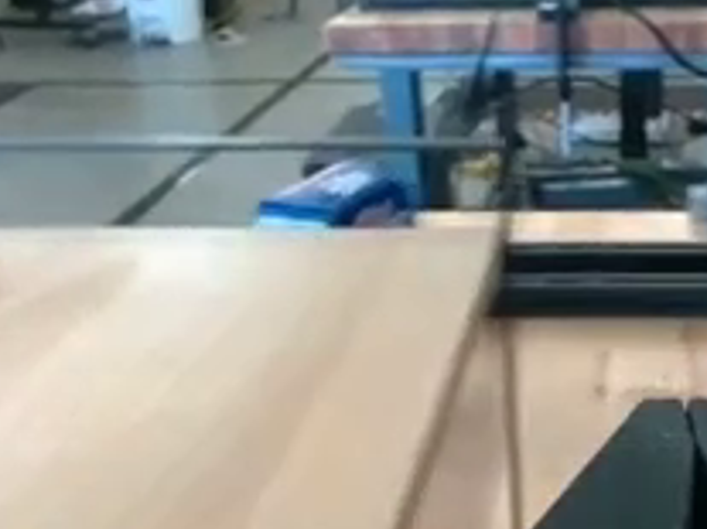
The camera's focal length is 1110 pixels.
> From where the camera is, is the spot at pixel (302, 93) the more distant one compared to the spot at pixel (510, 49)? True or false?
true
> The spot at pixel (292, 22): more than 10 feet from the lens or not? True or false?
true
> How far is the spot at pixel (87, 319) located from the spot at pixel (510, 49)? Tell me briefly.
~4.7 feet
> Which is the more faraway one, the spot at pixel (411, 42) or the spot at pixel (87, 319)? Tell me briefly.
The spot at pixel (411, 42) sits farther back.
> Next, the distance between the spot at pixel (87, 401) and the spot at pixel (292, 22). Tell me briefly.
Just about 18.0 feet.
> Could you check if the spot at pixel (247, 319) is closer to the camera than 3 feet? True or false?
true
